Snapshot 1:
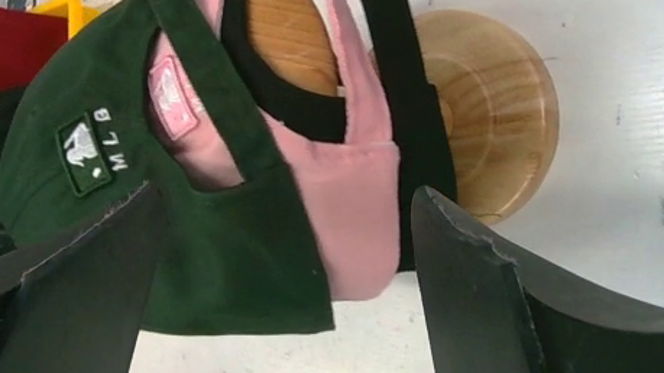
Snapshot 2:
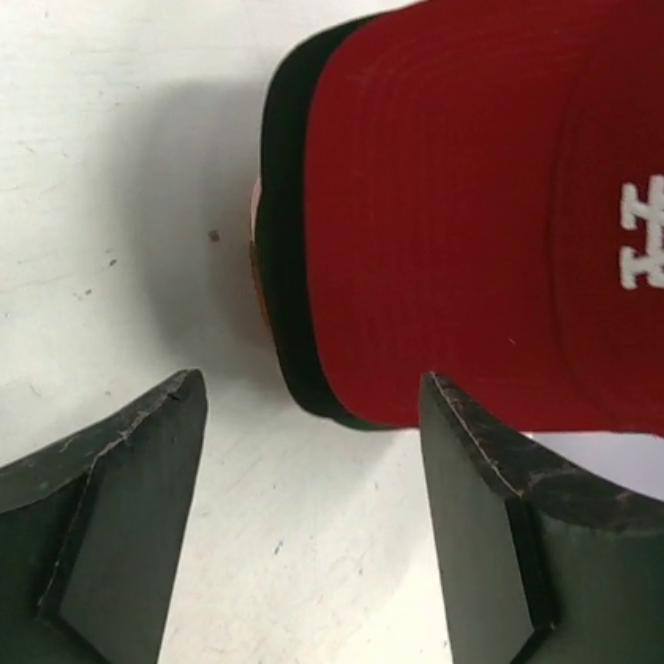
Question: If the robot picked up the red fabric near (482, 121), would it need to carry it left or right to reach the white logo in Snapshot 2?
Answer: Right

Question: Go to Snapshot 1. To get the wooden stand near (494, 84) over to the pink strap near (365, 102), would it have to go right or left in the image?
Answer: Left

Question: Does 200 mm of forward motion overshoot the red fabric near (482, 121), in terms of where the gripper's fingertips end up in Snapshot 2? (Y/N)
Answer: Y

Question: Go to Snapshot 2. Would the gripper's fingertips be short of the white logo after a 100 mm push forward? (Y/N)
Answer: N

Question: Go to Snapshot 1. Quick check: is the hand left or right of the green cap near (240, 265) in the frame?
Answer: Right

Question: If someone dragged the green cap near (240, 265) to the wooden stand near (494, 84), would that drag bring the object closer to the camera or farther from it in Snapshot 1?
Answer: Farther

